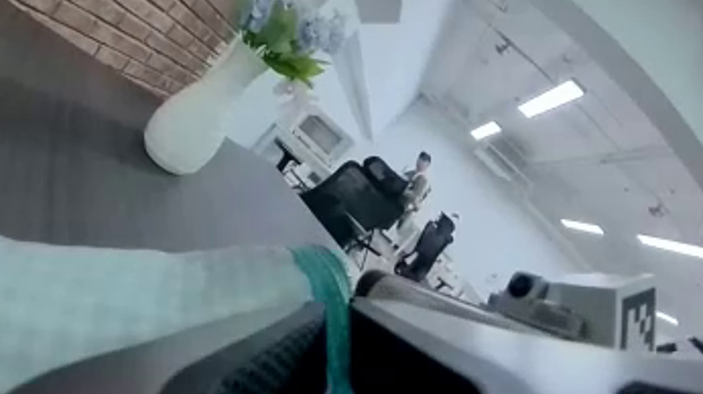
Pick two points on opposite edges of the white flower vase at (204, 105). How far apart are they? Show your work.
Real size ≈ 7.8 cm
Edges: (186, 87), (226, 127)
Size in the image = √((226 − 186)² + (127 − 87)²) = 57 px
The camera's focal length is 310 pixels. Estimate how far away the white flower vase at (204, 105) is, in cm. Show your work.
Depth = focal length × real size ÷ size in the image = 310 × 7.8 ÷ 57 = 42.4 cm
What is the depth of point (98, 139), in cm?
31.7
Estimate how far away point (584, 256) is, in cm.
463.0
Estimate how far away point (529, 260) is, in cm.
476.1
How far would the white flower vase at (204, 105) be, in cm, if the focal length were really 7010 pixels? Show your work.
Depth = focal length × real size ÷ size in the image = 7010 × 7.8 ÷ 57 = 959.3 cm
